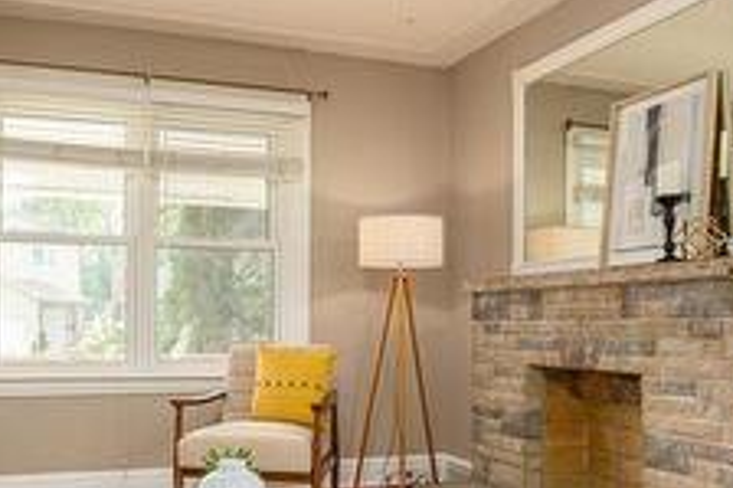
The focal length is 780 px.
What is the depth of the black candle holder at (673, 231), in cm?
307.3
